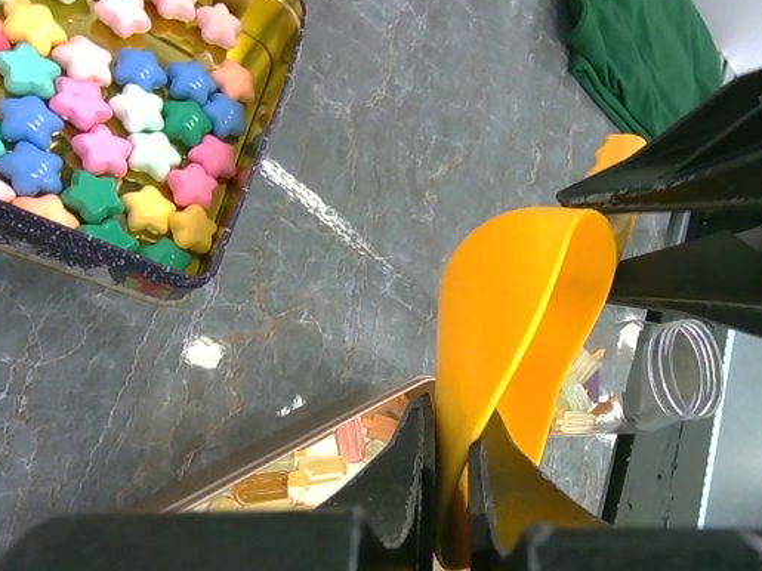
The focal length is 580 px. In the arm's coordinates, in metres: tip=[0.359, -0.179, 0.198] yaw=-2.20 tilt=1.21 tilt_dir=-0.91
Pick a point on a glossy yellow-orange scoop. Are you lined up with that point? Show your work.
Glossy yellow-orange scoop: at (527, 281)
Where the gripper would land, going straight down: (240, 443)
Error right in the image ≈ 0.005 m
Error up in the image ≈ 0.029 m
Image right, in the arm's axes = (cos(yaw), sin(yaw)) = (cos(-2.20), sin(-2.20)) = (-0.589, -0.808)
Image up, in the arm's axes = (-sin(yaw), cos(yaw)) = (0.808, -0.589)
Move = error right × image right + error up × image up = 0.005 × (-0.589, -0.808) + 0.029 × (0.808, -0.589) = (0.020, -0.021) m
Goal = tip + move = (0.359, -0.179) + (0.020, -0.021) = (0.379, -0.200) m
Distance to move = √(0.020² + (-0.021)²) = 0.029 m
Lined up (within 0.02 m)? 0.029 ≥ 0.02, so no
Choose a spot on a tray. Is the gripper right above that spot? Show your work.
Tray: at (270, 9)
Where the gripper would land, going straight down: (240, 443)
Error right in the image ≈ -0.016 m, ignoring height (the point only appears right of the landing spot because of the viewpoint)
Error up in the image ≈ 0.229 m
Image right, in the arm's axes = (cos(yaw), sin(yaw)) = (cos(-2.20), sin(-2.20)) = (-0.589, -0.808)
Image up, in the arm's axes = (-sin(yaw), cos(yaw)) = (0.808, -0.589)
Move = error right × image right + error up × image up = -0.016 × (-0.589, -0.808) + 0.229 × (0.808, -0.589) = (0.194, -0.122) m
Goal = tip + move = (0.359, -0.179) + (0.194, -0.122) = (0.553, -0.301) m
Distance to move = √(0.194² + (-0.122)²) = 0.229 m
Lined up (within 0.02 m)? 0.229 ≥ 0.02, so no
